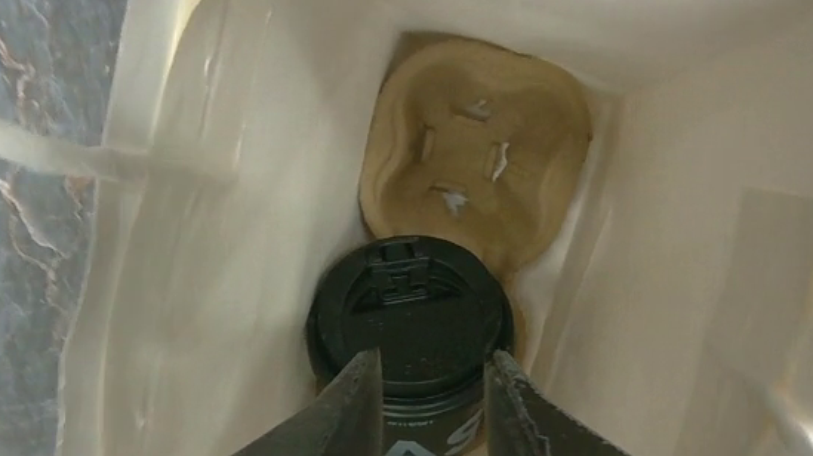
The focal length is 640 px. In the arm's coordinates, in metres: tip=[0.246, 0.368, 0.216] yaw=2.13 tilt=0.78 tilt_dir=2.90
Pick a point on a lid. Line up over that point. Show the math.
Lid: pixel (445, 319)
Spot straight below the gripper: (187, 196)
Offset right in the picture ≈ 0.053 m
Offset up in the picture ≈ -0.028 m
Picture right, in the arm's axes = (cos(yaw), sin(yaw)) = (cos(2.13), sin(2.13)) = (-0.531, 0.848)
Picture up, in the arm's axes = (-sin(yaw), cos(yaw)) = (-0.848, -0.531)
Move = offset right × picture right + offset up × picture up = 0.053 × (-0.531, 0.848) + (-0.028) × (-0.848, -0.531) = (-0.004, 0.060) m
Goal = tip + move = (0.246, 0.368) + (-0.004, 0.060) = (0.242, 0.428) m
Length of the move = √((-0.004)² + 0.060²) = 0.060 m
Already lined up (within 0.02 m)? 0.060 ≥ 0.02, so no
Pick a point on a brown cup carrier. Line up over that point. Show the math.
Brown cup carrier: pixel (480, 131)
Spot straight below the gripper: (187, 196)
Offset right in the picture ≈ 0.098 m
Offset up in the picture ≈ 0.033 m
Picture right, in the arm's axes = (cos(yaw), sin(yaw)) = (cos(2.13), sin(2.13)) = (-0.531, 0.848)
Picture up, in the arm's axes = (-sin(yaw), cos(yaw)) = (-0.848, -0.531)
Move = offset right × picture right + offset up × picture up = 0.098 × (-0.531, 0.848) + 0.033 × (-0.848, -0.531) = (-0.080, 0.066) m
Goal = tip + move = (0.246, 0.368) + (-0.080, 0.066) = (0.166, 0.434) m
Length of the move = √((-0.080)² + 0.066²) = 0.104 m
Already lined up (within 0.02 m)? 0.104 ≥ 0.02, so no
